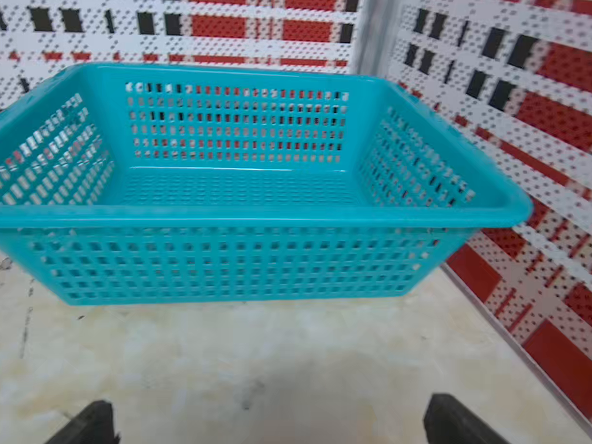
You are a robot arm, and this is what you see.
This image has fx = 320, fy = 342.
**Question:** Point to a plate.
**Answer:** no plate in view

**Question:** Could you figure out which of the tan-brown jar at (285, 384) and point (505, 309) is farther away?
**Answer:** not in frame

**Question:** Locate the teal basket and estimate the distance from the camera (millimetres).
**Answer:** (203, 217), 172mm

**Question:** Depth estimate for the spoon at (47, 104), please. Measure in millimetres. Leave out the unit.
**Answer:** no spoon visible

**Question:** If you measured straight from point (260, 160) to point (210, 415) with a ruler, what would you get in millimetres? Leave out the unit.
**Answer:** 299

